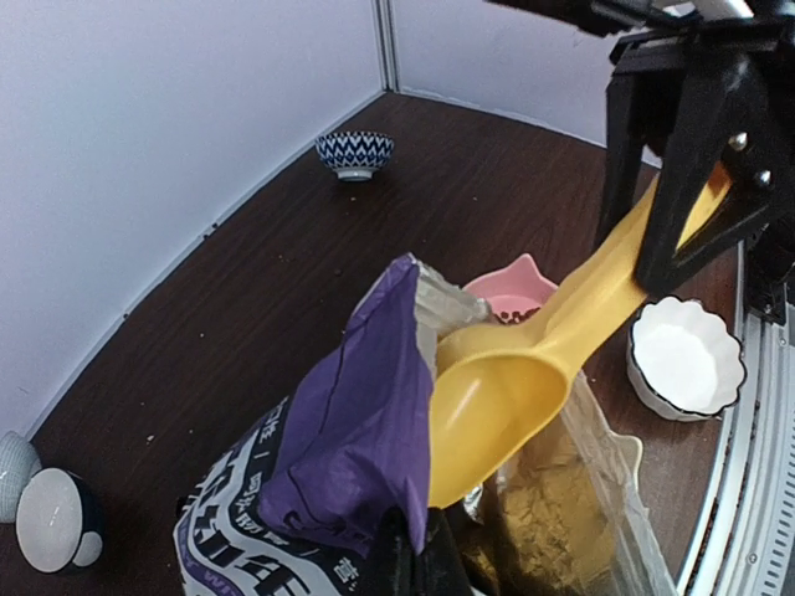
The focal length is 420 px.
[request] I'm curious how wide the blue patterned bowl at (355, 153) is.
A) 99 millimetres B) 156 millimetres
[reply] A) 99 millimetres
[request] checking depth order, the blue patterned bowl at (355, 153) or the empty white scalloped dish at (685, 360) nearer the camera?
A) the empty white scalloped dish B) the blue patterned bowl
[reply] A) the empty white scalloped dish
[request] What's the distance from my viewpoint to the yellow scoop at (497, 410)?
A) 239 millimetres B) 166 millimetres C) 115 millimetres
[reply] B) 166 millimetres
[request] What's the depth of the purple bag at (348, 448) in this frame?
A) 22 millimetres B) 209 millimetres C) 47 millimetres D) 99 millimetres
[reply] D) 99 millimetres
